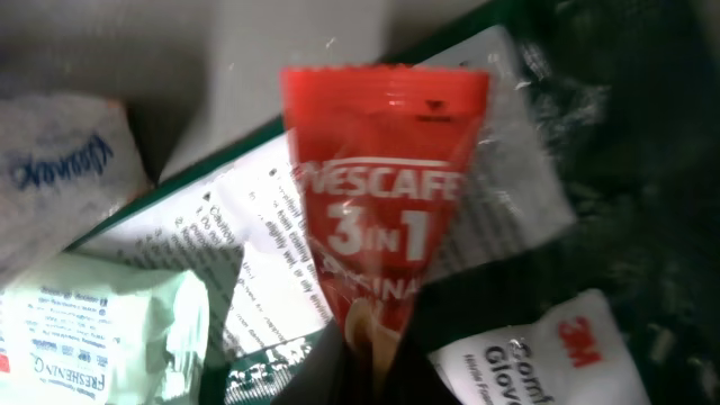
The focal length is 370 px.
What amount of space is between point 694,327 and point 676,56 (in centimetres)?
7.0

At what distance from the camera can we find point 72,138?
7.6cm

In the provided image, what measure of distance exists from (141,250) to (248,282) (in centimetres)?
3.0

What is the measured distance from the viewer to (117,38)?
88mm

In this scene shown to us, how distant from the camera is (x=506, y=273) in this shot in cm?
9.4

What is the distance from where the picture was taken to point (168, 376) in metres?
0.096

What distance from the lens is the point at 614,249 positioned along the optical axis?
0.092 meters

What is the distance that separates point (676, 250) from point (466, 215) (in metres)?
0.054

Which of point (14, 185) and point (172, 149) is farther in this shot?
point (172, 149)

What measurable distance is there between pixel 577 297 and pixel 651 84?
0.177 ft

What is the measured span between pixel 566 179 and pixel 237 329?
9.4 centimetres

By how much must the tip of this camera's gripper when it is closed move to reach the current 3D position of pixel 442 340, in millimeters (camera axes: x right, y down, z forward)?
(23, 4, 5)

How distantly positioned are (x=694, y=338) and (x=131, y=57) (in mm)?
163

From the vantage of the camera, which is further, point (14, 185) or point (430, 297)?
point (430, 297)

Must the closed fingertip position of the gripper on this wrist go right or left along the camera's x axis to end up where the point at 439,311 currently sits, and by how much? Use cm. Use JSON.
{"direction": "right", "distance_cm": 2.1}

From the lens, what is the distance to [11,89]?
0.304ft

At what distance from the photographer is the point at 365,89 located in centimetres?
6.7

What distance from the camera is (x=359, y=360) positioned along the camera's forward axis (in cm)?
7.4

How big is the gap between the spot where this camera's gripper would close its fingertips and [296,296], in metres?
0.019

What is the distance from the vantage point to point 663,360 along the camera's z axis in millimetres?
99

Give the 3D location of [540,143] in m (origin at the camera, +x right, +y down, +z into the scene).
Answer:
(0.042, -0.014, 0.086)

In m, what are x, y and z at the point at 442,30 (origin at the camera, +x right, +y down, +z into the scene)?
(0.018, -0.039, 0.082)

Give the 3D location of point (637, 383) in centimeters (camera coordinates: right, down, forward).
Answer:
(7.7, 5.0, 10.1)

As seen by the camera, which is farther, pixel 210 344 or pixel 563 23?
pixel 210 344
